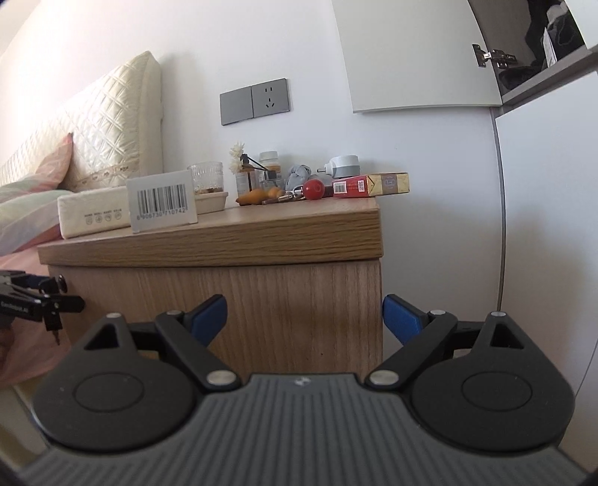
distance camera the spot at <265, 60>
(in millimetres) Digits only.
562

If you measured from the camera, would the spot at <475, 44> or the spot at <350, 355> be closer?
spot at <350, 355>

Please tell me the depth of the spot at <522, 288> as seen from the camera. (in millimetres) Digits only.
416

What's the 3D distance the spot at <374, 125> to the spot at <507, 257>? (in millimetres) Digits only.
406

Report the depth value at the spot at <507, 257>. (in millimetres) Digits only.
483

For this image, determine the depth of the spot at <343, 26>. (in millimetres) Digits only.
478

